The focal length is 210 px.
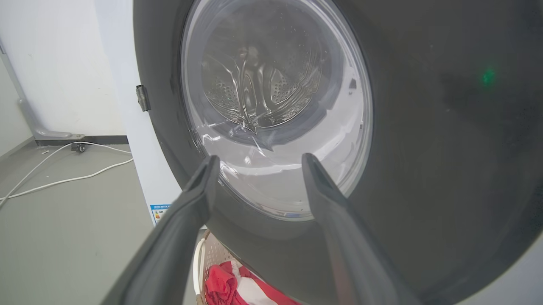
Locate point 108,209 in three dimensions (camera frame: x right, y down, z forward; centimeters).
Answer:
(-55.9, 21.9, 71.5)

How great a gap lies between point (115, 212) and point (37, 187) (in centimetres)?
38.4

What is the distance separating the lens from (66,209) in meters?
0.701

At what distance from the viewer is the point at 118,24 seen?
341 mm

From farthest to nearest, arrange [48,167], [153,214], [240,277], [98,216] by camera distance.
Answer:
[48,167] → [98,216] → [153,214] → [240,277]

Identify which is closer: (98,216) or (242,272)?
(242,272)

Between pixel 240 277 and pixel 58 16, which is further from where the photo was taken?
pixel 58 16

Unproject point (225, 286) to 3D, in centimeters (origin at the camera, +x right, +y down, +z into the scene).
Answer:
(-8.2, 26.9, 39.4)

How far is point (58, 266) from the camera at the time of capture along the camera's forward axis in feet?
1.754

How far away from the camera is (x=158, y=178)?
513mm

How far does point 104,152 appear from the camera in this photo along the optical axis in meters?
1.006

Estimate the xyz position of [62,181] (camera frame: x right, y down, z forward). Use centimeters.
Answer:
(-83.3, 14.1, 81.5)

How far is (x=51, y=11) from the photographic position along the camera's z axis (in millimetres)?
718

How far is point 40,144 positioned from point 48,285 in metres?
0.828

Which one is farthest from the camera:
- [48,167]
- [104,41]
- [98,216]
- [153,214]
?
[48,167]

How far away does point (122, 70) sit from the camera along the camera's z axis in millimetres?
376

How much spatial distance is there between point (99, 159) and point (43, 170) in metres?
0.212

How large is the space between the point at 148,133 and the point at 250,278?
0.374m

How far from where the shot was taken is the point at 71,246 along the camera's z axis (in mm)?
586

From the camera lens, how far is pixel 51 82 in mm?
854

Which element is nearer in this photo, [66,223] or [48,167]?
[66,223]

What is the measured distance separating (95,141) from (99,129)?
79 millimetres

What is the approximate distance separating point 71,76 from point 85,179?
0.447m
